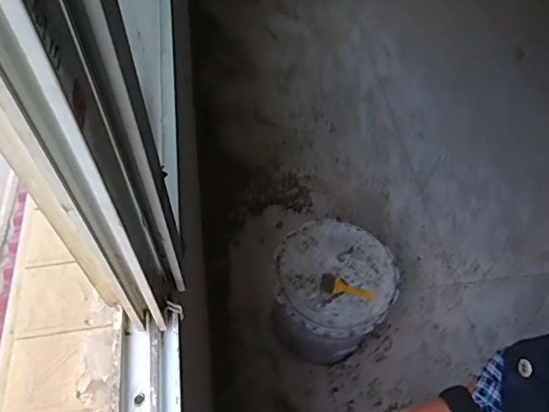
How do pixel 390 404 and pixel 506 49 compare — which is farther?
pixel 506 49

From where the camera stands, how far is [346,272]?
1.152 metres

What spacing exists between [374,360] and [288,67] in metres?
1.207

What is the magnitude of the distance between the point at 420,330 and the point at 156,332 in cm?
100.5

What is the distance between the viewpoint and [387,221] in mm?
1555

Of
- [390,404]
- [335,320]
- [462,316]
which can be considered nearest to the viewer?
[335,320]

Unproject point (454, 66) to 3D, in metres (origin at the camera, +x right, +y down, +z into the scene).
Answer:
(0.740, -0.574, 1.933)

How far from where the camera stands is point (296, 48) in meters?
1.982

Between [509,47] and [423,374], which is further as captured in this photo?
[509,47]

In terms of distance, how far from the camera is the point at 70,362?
1.918 feet

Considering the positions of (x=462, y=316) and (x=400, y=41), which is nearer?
(x=462, y=316)

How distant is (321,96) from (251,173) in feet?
1.469

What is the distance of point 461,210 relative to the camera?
1583 mm

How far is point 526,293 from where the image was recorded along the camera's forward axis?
4.751ft

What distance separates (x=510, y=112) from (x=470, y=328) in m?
1.002

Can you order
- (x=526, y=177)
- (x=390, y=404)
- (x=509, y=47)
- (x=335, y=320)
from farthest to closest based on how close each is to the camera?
1. (x=509, y=47)
2. (x=526, y=177)
3. (x=390, y=404)
4. (x=335, y=320)

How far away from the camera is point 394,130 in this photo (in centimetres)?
179.7

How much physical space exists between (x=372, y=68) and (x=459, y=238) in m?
0.795

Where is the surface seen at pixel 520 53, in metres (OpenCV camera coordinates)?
(0.983, -0.606, 1.876)

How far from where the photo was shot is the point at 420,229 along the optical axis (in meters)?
1.554

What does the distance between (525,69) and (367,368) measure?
138.7 centimetres

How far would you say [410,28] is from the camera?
2.074 meters

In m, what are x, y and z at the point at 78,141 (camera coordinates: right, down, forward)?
(-0.123, -0.040, 0.295)
